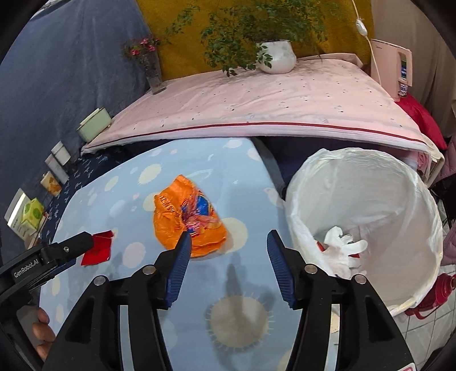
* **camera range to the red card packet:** 0.248 m
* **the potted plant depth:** 0.483 m
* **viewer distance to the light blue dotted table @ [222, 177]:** 0.290 m
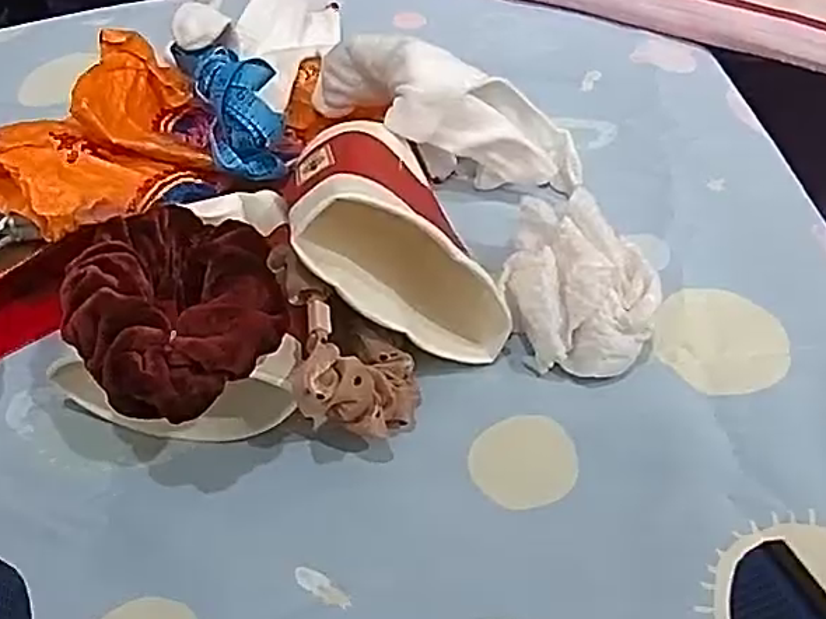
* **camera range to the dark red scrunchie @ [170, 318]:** 0.248 m
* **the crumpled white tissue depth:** 0.285 m
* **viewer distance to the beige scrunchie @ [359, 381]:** 0.257 m
